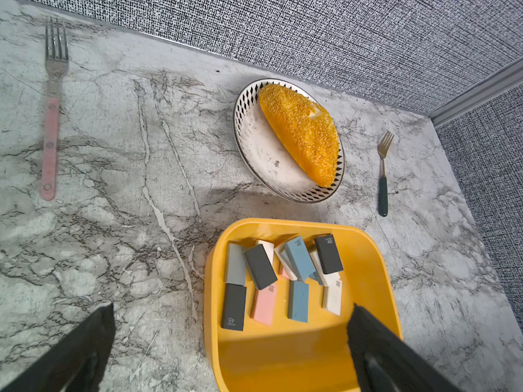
The axial distance from the jaws to the pink-handled fork @ [50, 141] is 190 mm.
The axial distance from the jaws to the yellow storage box @ [284, 352] is 105 mm.
Horizontally, the pink-handled fork @ [50, 141] is offset from the gripper to the left.
You point straight at the yellow storage box @ [284, 352] after moving 69 mm right and 209 mm down.
In the gripper's frame, the pink-handled fork @ [50, 141] sits relative to its pointing line, up or down, at 7 mm up.
